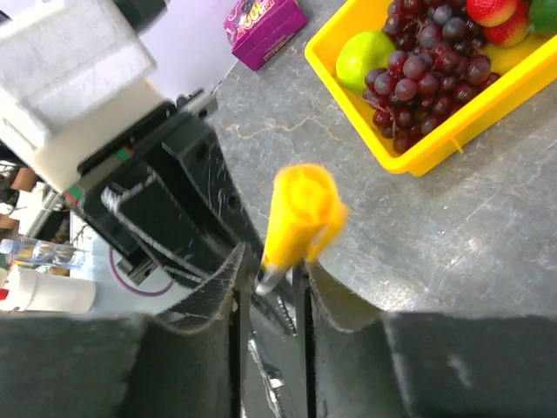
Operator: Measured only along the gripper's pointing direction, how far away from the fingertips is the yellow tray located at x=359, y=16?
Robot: 38.2 centimeters
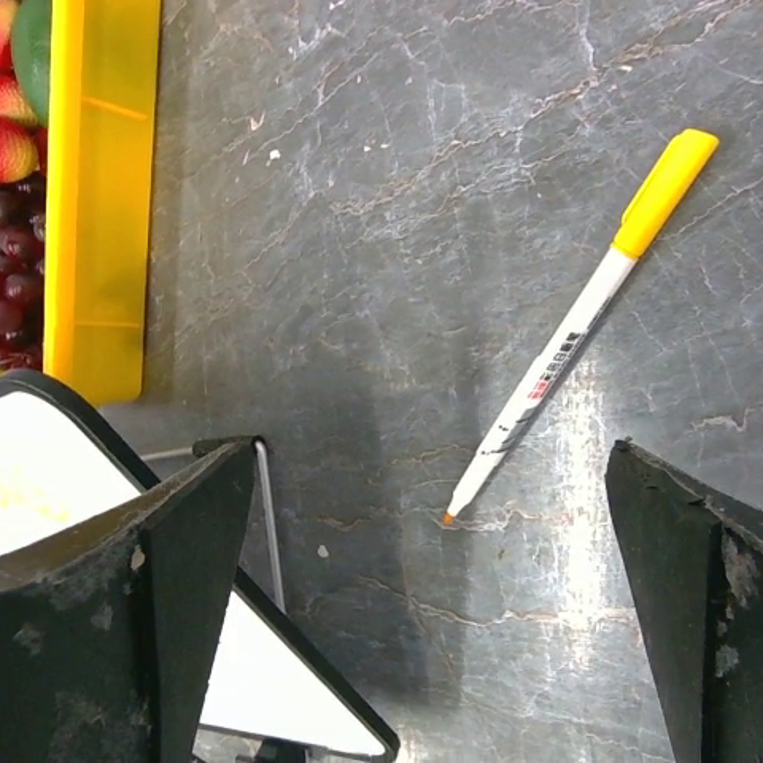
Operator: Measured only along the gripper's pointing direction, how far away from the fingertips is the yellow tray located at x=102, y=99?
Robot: 26.4 centimeters
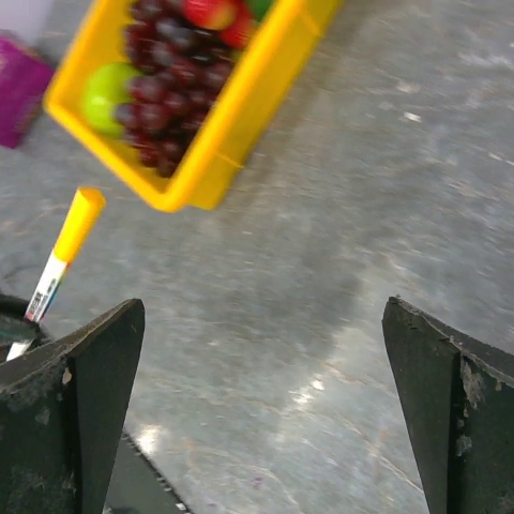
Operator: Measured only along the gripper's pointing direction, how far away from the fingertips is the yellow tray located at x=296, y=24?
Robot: 25.5 centimeters
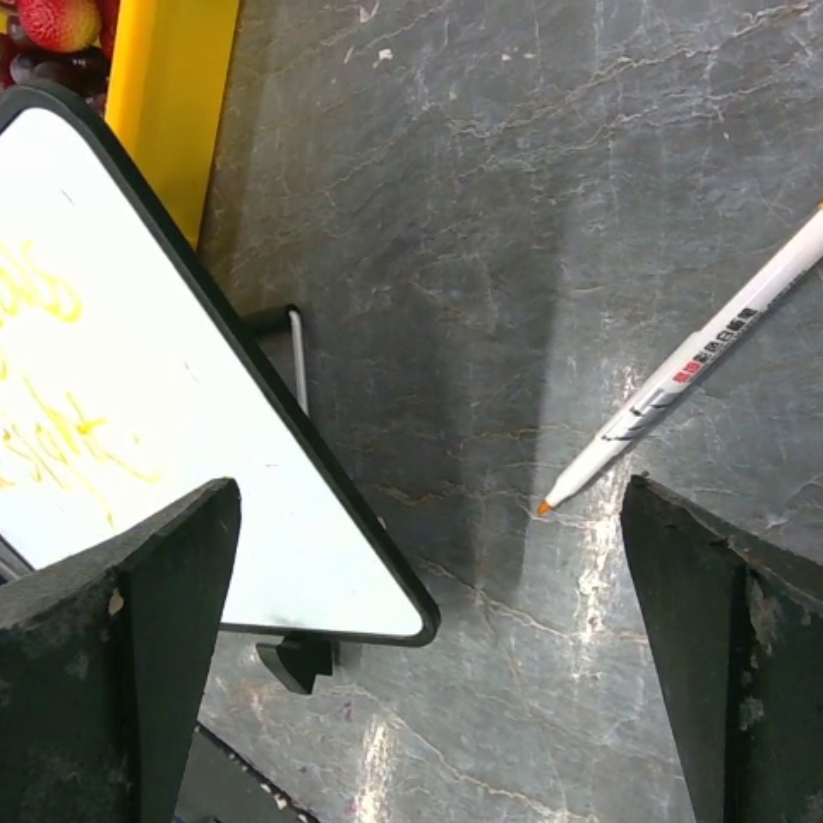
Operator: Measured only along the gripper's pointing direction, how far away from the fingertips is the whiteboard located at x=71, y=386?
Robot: 8.1 centimeters
